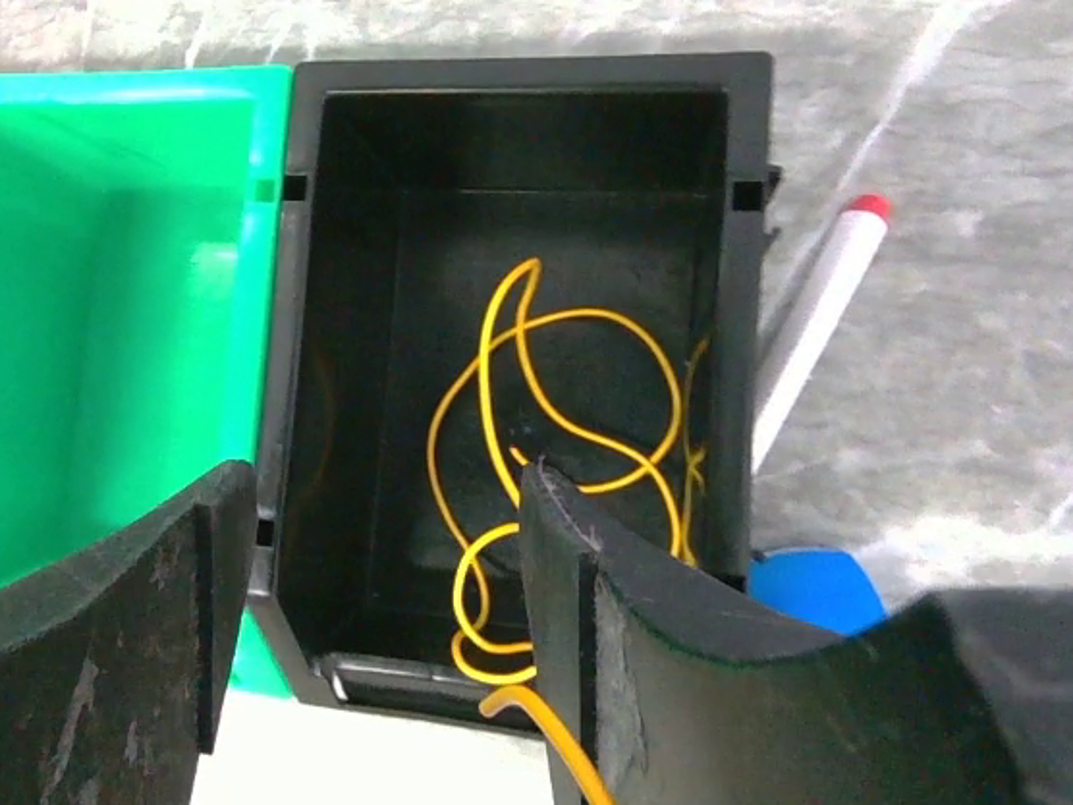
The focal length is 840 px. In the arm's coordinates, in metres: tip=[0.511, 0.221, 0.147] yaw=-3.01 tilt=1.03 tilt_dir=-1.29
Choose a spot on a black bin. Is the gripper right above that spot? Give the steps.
Black bin: at (514, 170)
Spot straight below the gripper: (503, 488)
Gap right in the picture ≈ 0.010 m
Gap up in the picture ≈ 0.097 m
Picture right, in the arm's axes = (cos(yaw), sin(yaw)) = (cos(-3.01), sin(-3.01)) = (-0.991, -0.131)
Picture up, in the arm's axes = (-sin(yaw), cos(yaw)) = (0.131, -0.991)
Move = gap right × picture right + gap up × picture up = 0.010 × (-0.991, -0.131) + 0.097 × (0.131, -0.991) = (0.003, -0.097) m
New position = tip + move = (0.511, 0.221) + (0.003, -0.097) = (0.514, 0.124) m
Length of the move = √(0.003² + (-0.097)²) = 0.097 m
Lined up (within 0.02 m)? 0.097 ≥ 0.02, so no
